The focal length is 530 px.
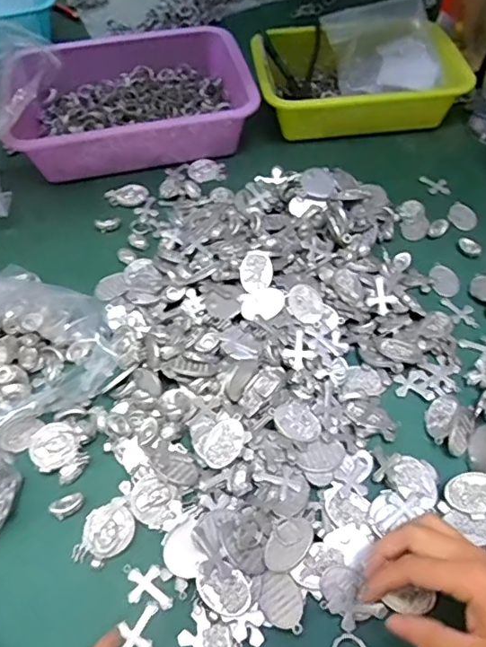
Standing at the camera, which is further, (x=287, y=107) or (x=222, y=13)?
(x=222, y=13)

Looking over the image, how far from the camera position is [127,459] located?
17.10 inches

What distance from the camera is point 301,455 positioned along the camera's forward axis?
42.7cm

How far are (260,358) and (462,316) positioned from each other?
0.21 m

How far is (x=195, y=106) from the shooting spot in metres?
0.71

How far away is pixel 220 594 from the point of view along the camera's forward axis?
1.214ft

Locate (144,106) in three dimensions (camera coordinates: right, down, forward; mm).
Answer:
(-129, -284, 697)

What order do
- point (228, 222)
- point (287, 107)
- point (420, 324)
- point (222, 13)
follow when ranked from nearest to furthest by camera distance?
point (420, 324), point (228, 222), point (287, 107), point (222, 13)

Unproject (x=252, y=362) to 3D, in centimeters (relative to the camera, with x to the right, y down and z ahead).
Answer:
(0.9, 3.6, 48.0)

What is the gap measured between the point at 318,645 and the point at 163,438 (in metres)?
0.19

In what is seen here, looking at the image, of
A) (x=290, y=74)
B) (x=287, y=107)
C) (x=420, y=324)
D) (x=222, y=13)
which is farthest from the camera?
(x=222, y=13)

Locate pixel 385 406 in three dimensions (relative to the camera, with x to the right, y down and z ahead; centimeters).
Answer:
(12.7, 7.4, 47.1)

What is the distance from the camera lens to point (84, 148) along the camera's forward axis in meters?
0.64

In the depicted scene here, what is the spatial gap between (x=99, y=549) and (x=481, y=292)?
0.43 m

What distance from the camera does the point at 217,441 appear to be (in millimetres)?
431

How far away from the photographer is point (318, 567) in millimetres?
379

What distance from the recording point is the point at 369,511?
405 mm

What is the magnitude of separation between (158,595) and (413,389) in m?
0.27

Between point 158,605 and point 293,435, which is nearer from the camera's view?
point 158,605

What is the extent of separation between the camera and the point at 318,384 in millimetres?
466

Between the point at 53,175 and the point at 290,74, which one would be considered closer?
the point at 53,175

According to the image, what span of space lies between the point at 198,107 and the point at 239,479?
0.50 meters

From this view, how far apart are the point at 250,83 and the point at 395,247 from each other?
274 mm
